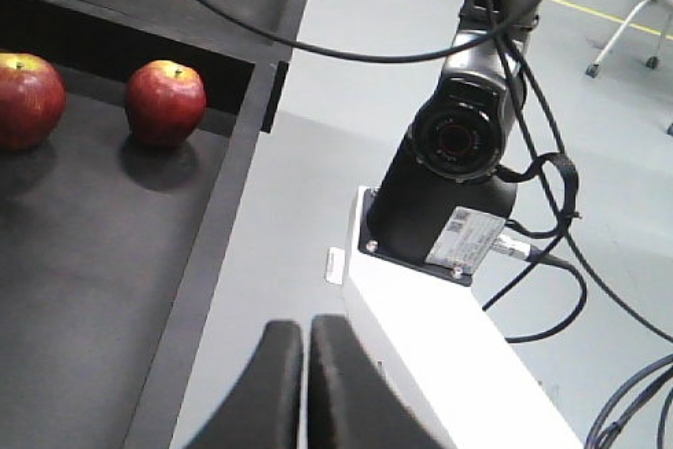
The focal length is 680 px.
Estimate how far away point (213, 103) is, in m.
0.759
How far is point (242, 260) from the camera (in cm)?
159.1
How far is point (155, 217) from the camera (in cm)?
60.9
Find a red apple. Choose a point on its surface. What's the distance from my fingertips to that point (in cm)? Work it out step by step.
Where the fingertips would meet: at (312, 365), depth: about 12.0 cm
Red apple: at (18, 95), depth: about 58.1 cm
Forward = object depth - fingertip depth = 58.1 - 12.0 = 46.1 cm
Right of the fingertips: about -25.0 cm
Down from the fingertips: about -11.6 cm
Distance = sqrt(forward^2 + right^2 + down^2) = sqrt(46.1^2 + (-25.0)^2 + (-11.6)^2) = 53.7 cm
